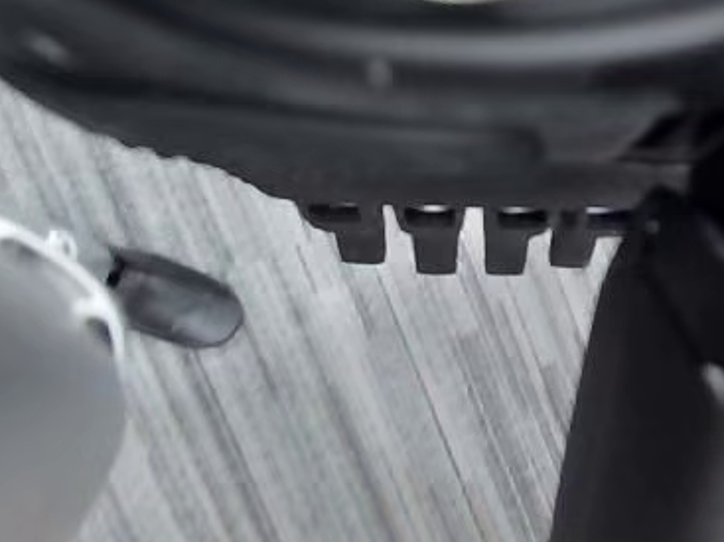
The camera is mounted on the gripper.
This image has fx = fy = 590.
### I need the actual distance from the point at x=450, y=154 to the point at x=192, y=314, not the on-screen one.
0.536 m

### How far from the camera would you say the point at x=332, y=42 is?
0.047 m

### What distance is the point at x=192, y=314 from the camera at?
0.572 m

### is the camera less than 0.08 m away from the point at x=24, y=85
Yes

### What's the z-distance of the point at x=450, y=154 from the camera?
0.062 m

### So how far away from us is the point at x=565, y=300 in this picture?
0.662 m

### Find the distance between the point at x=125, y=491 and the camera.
0.594 m

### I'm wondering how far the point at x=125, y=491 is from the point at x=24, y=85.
0.605 m

